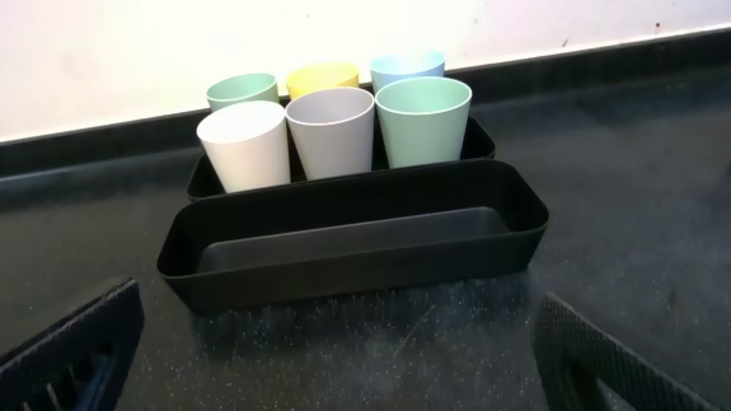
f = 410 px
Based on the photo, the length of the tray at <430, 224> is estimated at 261 millimeters.
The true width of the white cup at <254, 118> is 65 millimeters.
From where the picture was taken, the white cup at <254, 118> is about 361 millimeters away.
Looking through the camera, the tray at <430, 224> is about 326 millimeters away.
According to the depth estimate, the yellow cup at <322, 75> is 417 millimeters from the camera.
